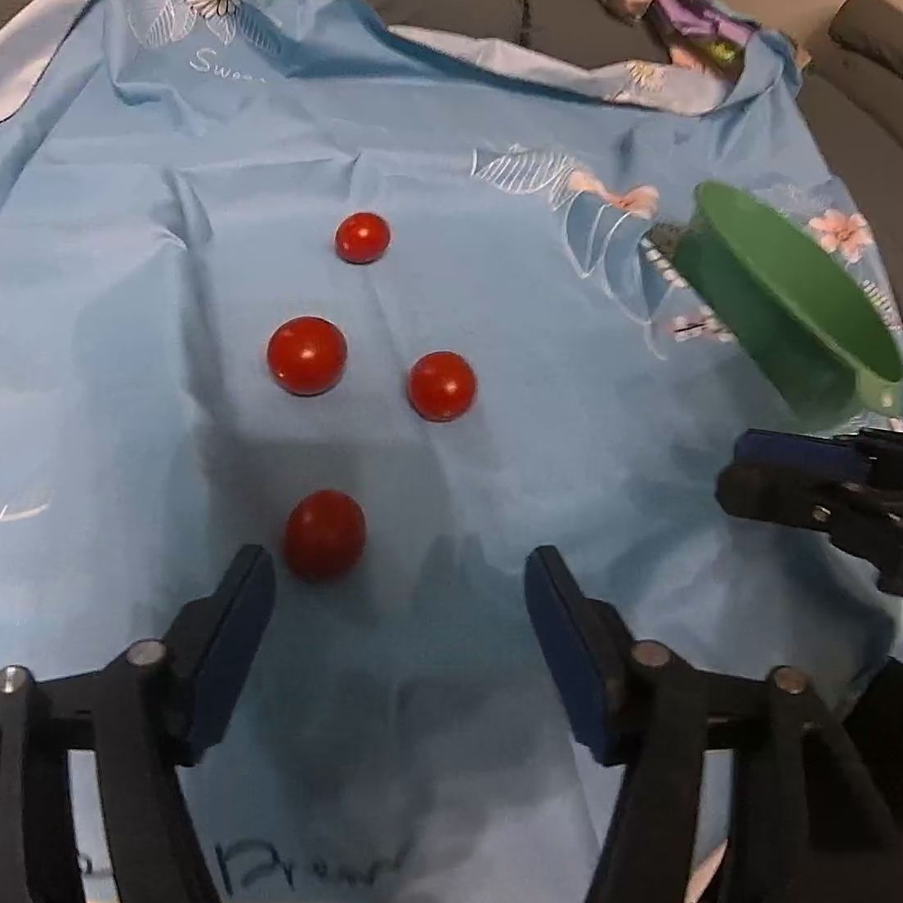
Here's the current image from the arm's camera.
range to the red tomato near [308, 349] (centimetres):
18
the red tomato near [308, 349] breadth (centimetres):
3
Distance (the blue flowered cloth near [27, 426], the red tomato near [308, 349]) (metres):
0.12
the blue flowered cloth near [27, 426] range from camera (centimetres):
16
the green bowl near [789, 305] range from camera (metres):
0.20
